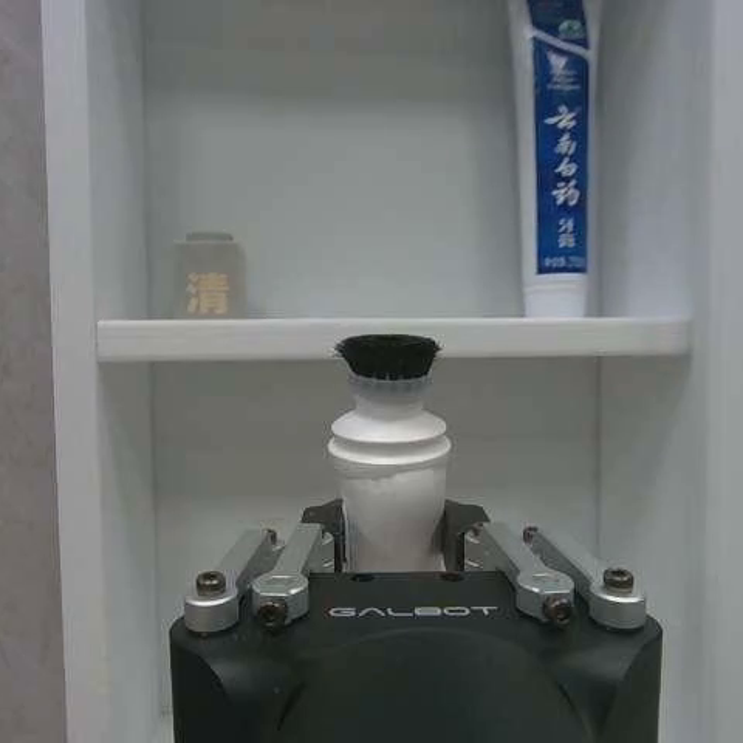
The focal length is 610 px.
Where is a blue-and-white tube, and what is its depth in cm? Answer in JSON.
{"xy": [553, 31], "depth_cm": 30.9}
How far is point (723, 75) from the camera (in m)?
0.253
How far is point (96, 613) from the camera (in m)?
0.248
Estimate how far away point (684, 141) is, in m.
0.270
